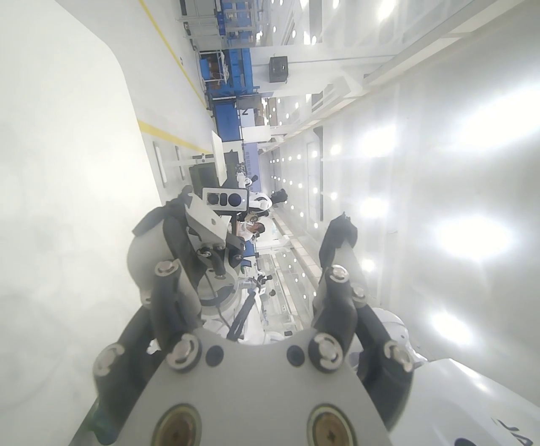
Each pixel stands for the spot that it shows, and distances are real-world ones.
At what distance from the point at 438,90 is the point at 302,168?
12.211ft

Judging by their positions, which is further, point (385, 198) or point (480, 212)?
point (385, 198)

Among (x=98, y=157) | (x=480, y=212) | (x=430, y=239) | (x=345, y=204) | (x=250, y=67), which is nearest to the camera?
(x=98, y=157)

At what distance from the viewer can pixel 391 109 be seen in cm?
408.0

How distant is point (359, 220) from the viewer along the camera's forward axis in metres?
5.14

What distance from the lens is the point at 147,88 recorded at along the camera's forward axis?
2.08 meters

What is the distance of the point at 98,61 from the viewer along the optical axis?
0.40 m

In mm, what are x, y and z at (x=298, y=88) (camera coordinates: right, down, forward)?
(1050, -3568, 5033)

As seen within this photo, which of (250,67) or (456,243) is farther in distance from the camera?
(250,67)

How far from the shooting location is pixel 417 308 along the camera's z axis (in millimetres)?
4121

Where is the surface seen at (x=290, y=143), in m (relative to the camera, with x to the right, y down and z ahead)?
(1.059, -2.670, 6.454)

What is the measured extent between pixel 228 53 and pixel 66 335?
5.95 m

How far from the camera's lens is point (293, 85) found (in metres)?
4.95

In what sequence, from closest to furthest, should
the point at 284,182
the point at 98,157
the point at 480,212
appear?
1. the point at 98,157
2. the point at 480,212
3. the point at 284,182

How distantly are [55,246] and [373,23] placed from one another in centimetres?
618.8

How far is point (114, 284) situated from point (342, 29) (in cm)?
638.8

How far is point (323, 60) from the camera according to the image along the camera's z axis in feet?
14.35

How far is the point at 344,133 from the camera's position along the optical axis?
17.305 ft

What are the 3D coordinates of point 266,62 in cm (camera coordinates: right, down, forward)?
(16.3, -384.7, 454.9)

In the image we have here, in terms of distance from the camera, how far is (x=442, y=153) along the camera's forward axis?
335.8 cm

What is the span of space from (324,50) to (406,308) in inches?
245.40

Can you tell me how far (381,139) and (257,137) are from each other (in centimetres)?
341.5

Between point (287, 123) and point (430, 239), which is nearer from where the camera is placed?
point (430, 239)
